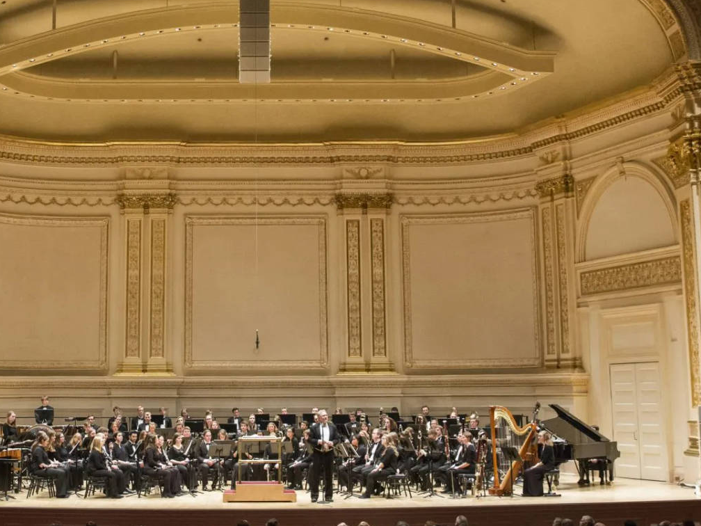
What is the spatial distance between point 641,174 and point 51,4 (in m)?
10.2

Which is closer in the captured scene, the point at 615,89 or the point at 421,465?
the point at 421,465

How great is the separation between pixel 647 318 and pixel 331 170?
6.53 meters

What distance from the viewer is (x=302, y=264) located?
73.6 ft

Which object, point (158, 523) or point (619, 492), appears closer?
point (158, 523)

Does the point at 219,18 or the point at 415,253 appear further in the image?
the point at 415,253

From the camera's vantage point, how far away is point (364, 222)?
22.2 m

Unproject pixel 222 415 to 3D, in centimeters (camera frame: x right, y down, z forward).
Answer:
(-231, 273, 2147)

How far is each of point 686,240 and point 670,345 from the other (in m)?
2.92

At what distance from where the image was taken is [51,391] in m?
20.9

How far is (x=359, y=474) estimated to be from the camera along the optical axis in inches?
636

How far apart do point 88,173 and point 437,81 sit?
22.2ft

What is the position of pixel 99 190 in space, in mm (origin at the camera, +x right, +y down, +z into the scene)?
(-4775, -1357, 22129)

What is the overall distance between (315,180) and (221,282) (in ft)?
8.64

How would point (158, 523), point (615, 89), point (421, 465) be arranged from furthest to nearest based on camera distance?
point (615, 89) → point (421, 465) → point (158, 523)

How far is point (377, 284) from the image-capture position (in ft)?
72.4

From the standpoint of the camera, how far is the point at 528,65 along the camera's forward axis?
18.7 meters

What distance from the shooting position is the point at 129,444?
53.9ft

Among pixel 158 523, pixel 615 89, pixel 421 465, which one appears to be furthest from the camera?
pixel 615 89

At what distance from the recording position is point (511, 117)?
72.9 ft

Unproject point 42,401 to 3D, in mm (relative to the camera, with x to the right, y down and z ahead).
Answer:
(-5426, 2451, 20716)

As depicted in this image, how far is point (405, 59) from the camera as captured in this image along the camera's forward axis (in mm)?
22003

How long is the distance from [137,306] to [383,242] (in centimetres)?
472
